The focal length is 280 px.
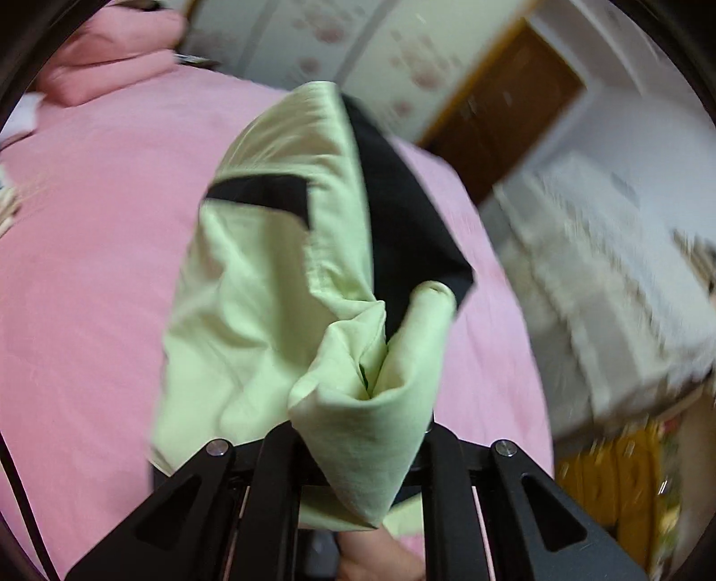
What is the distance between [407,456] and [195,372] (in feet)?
0.552

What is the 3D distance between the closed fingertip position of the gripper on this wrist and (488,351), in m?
0.395

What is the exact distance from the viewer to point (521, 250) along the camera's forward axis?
1.306 metres

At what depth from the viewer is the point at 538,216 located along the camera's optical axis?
125.1 cm

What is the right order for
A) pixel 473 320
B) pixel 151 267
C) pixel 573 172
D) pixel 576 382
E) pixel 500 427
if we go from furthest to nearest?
pixel 573 172
pixel 576 382
pixel 473 320
pixel 500 427
pixel 151 267

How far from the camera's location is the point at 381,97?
1.512 meters

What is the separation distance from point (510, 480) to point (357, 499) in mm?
44

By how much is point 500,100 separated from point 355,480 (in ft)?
8.641

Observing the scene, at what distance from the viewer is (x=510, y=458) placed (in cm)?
6.2

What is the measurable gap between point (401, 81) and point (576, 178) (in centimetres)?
126.7

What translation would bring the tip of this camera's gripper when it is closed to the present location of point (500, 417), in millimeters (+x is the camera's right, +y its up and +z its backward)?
(223, -144, -230)

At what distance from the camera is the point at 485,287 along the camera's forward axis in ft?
1.915

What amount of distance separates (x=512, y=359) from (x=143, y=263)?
0.611 m

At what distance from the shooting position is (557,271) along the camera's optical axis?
103.7 centimetres

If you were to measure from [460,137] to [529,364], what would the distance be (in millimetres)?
2257

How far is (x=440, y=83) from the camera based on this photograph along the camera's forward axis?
1346mm

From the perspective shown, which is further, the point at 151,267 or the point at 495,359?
the point at 495,359

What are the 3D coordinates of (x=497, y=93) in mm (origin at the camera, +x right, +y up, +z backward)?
(1175, 1751, -1570)

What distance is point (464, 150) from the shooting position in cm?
208.4

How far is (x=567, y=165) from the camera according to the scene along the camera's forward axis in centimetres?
115.5

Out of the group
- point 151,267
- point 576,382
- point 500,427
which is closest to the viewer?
point 151,267

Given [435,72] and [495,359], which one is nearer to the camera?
[495,359]

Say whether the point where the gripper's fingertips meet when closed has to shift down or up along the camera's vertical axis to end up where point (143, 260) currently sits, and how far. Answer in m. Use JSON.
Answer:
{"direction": "up", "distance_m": 0.085}

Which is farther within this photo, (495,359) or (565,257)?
(565,257)

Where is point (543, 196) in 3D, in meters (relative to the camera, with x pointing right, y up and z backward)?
(1.088, 0.619, -1.252)

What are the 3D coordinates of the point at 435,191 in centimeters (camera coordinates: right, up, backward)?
(26.1, 37.0, -83.9)

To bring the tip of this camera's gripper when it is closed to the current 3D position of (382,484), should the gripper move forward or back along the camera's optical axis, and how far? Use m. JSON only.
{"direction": "back", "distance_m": 0.066}
